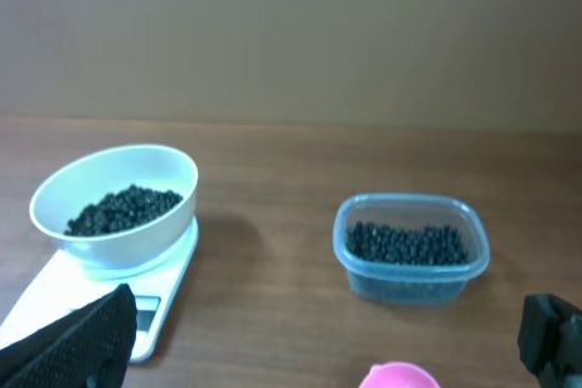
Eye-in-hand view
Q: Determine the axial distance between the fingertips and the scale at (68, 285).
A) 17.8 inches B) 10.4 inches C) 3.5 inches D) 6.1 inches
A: B
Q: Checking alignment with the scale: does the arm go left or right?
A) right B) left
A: B
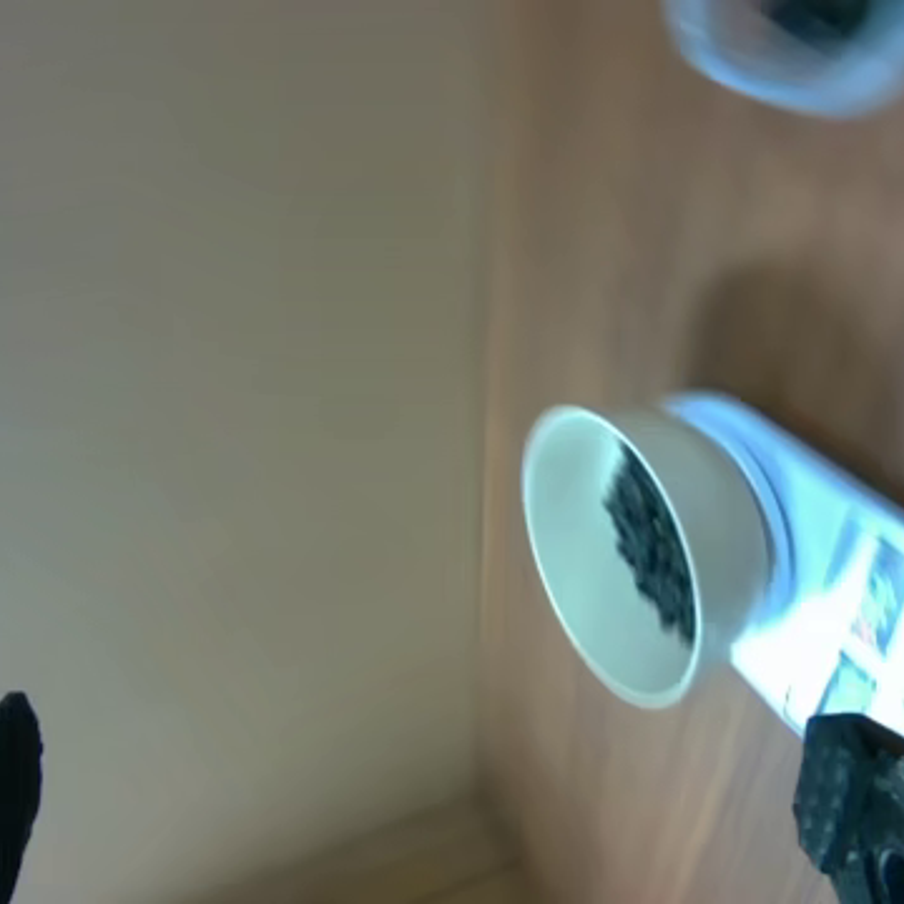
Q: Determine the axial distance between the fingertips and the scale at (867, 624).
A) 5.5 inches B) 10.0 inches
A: B
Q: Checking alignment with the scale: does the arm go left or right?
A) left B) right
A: B
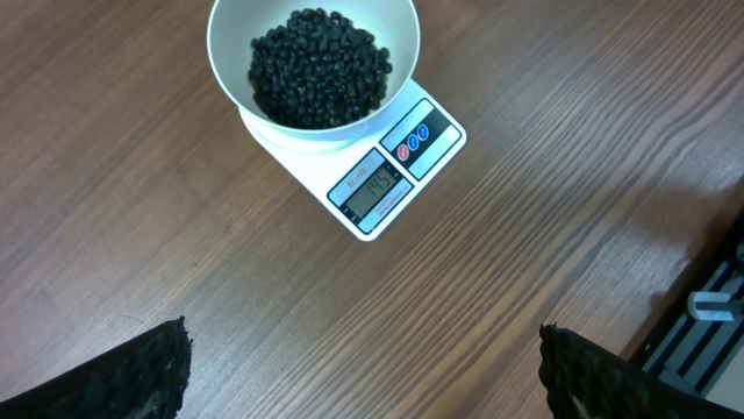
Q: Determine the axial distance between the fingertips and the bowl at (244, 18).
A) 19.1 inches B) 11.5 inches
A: B
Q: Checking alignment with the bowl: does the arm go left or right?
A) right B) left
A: B
